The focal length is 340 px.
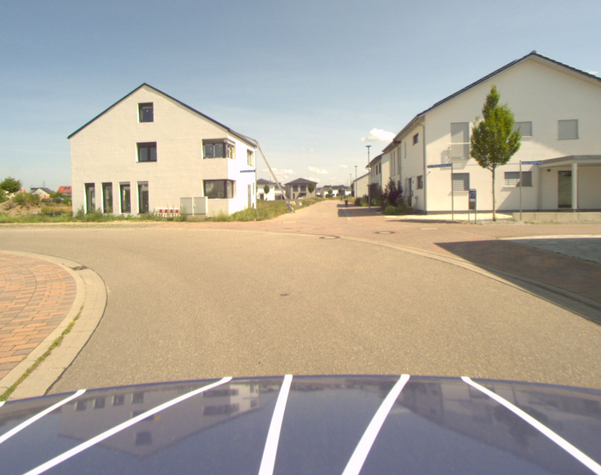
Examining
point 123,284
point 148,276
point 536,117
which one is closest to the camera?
point 123,284

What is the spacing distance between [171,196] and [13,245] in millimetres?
11274

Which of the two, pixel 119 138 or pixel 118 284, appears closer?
pixel 118 284

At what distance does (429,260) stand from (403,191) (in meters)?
19.5

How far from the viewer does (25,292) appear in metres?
6.72

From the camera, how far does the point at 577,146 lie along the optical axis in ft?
65.2

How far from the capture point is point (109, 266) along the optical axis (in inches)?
364

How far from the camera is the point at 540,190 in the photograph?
2042 cm

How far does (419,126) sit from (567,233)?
10.7 metres

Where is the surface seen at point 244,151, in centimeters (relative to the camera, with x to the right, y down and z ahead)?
(-454, -695, 2695)

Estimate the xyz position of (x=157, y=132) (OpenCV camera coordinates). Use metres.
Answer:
(-10.17, -7.38, 23.31)

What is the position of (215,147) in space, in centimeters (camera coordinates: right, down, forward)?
(-597, -631, 2326)

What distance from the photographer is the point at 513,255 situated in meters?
8.60

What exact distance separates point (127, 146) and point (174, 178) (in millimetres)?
4244

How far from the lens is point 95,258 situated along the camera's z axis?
407 inches

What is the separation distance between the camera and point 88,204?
24837 millimetres

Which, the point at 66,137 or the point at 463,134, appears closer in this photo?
the point at 463,134

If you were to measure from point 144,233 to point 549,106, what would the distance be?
910 inches

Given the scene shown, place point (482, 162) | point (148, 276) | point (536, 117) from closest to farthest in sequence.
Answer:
point (148, 276), point (482, 162), point (536, 117)

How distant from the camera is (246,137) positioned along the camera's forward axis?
27.4m

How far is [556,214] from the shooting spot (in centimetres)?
1760

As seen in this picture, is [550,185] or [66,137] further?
[66,137]

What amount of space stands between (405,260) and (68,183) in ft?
84.3
